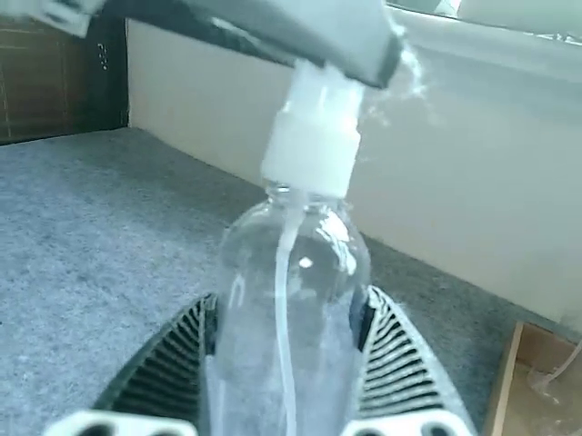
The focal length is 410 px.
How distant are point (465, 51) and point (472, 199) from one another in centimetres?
16.0

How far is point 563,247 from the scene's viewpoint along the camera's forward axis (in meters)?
0.43

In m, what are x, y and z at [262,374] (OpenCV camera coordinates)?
(-0.011, 0.044, 0.116)

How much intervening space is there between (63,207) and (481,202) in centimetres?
49.1

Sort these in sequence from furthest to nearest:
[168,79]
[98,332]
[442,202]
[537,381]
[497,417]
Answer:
[168,79] → [442,202] → [537,381] → [98,332] → [497,417]

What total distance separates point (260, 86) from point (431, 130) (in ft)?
0.85

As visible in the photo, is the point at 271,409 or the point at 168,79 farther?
the point at 168,79

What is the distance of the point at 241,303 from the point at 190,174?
1.890 ft

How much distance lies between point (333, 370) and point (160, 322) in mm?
270

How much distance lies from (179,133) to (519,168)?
0.54 m

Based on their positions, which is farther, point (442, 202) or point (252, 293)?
point (442, 202)

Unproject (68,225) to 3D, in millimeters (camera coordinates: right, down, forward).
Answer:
(-263, 8, 464)

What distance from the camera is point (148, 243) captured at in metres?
0.46

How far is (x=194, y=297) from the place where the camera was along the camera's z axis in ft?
1.27

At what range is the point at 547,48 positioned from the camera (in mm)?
356

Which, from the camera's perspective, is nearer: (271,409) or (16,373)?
(271,409)

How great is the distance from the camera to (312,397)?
119 mm

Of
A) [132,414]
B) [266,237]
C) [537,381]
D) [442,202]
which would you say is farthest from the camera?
[442,202]

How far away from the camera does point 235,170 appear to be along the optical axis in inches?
26.34

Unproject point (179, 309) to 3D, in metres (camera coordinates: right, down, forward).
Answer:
(-0.110, 0.082, 0.370)

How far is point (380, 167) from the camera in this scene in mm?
520

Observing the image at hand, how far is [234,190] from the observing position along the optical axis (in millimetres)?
635

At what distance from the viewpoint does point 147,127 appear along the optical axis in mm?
773
